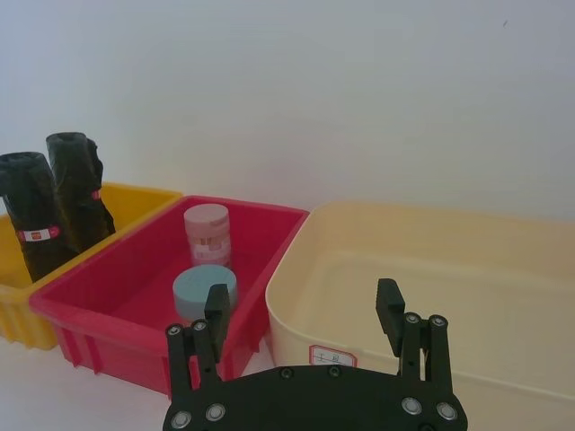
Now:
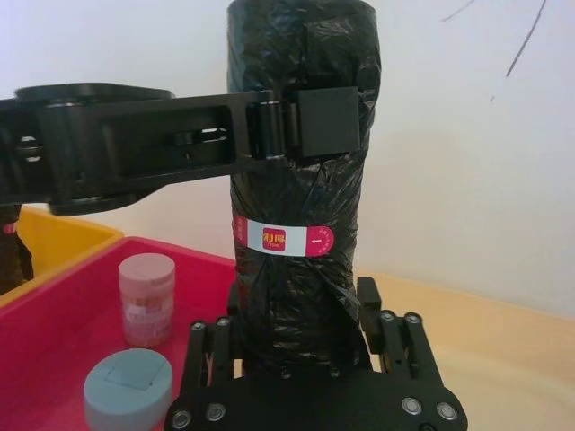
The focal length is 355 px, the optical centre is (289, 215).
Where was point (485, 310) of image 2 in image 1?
[512, 227]
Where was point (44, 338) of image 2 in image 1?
[135, 274]
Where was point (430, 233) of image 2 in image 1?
[455, 164]
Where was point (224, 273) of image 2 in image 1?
[268, 215]
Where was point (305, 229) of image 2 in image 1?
moved
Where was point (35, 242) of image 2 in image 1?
[113, 210]
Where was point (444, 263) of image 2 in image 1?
[471, 191]
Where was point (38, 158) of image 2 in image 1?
moved
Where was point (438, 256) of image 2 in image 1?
[465, 184]
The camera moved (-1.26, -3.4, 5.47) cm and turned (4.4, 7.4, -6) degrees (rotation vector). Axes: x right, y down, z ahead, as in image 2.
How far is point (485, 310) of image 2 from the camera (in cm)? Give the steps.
In image 1: (512, 227)
Lens distortion: small
Corrected for the turn = (512, 227) rotated by (-4.4, -7.4, 6) degrees = (450, 272)
Parallax in y = 272 - 310 = -38 px
Pixels from centre = 272 - 215 = 57 px
Depth = (focal length · move down - pixels from centre · move ahead) / parallax = (355 · (-3.4) - 57 · 5.47) / (-38) = (-1207 - 311.79) / (-38) = -1518.79 / (-38) = 40.0 cm
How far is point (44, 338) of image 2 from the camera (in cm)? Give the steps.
In image 1: (135, 274)
Lens distortion: small
Corrected for the turn = (135, 274) rotated by (-4.4, -7.4, 6) degrees = (67, 287)
Parallax in y = 287 - 338 = -51 px
Pixels from centre = 287 - 215 = 72 px
Depth = (focal length · move down - pixels from centre · move ahead) / parallax = (355 · (-3.4) - 72 · 5.47) / (-51) = (-1207 - 393.84) / (-51) = -1600.84 / (-51) = 31.4 cm
